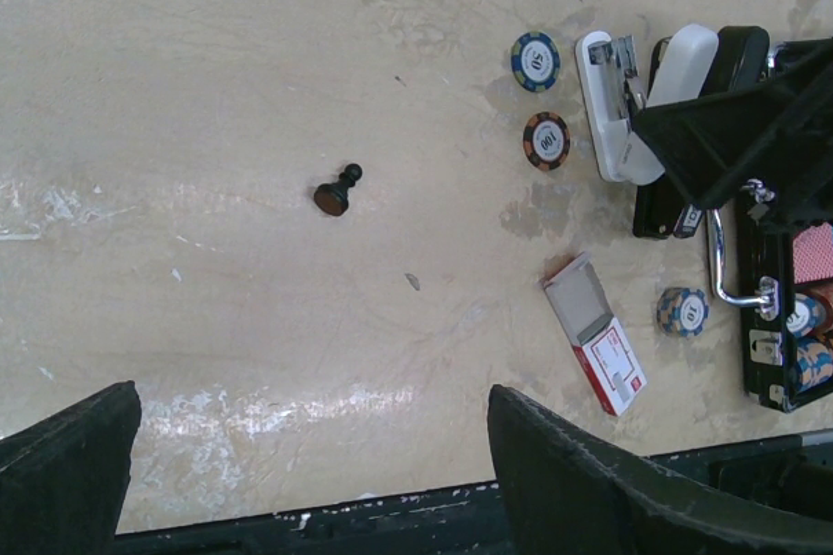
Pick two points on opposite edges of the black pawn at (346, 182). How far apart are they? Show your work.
Actual size ≈ 3.4 cm
Endpoints: (321, 208), (361, 169)
Size in the image = √((361 - 321)² + (208 - 169)²) = 56 px
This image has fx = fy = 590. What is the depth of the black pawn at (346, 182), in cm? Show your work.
Distance from the camera = focal length × actual size / size in the image = 590 × 3.4 / 56 = 35.8 cm
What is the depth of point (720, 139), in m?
0.306
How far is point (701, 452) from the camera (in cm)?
50.6
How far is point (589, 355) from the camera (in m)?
0.431
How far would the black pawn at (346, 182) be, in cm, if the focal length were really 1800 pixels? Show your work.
Distance from the camera = focal length × actual size / size in the image = 1800 × 3.4 / 56 = 109.3 cm
